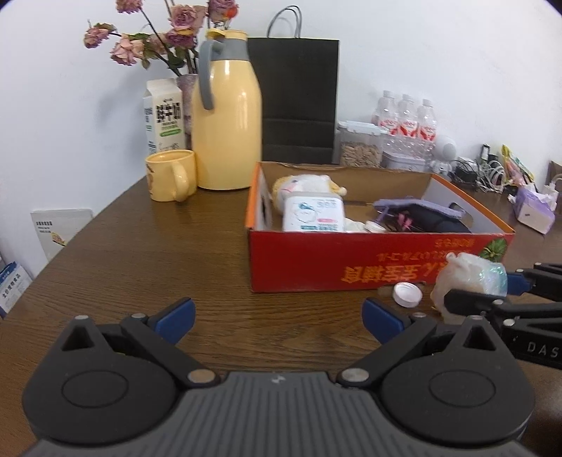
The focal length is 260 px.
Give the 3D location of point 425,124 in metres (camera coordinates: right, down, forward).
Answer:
(0.408, -0.308, 0.605)

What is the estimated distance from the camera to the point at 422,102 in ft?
1.967

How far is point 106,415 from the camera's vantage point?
0.123 feet

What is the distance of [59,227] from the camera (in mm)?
807

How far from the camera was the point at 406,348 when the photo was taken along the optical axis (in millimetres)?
70

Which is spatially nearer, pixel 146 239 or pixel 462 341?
pixel 462 341

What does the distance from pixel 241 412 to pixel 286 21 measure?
0.754m

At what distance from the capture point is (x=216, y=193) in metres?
0.474

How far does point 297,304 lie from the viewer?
239 millimetres

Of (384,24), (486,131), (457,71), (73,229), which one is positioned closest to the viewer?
(384,24)

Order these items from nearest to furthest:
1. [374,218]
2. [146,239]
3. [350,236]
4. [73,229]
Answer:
[350,236]
[146,239]
[374,218]
[73,229]

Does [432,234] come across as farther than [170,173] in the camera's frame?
No

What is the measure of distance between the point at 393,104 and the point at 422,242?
55.4cm

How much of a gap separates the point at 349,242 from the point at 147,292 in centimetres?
20.5

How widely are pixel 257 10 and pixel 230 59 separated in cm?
29.9

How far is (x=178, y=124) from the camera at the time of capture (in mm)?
515

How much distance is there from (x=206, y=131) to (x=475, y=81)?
0.824m

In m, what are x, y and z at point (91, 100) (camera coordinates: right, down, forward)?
(-0.600, -0.427, 0.593)

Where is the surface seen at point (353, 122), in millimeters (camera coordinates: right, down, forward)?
(188, -283, 604)

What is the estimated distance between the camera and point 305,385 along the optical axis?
56 millimetres

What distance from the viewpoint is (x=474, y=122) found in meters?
0.622

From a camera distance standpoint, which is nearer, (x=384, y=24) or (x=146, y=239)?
(x=146, y=239)

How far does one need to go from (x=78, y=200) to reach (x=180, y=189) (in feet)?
2.274
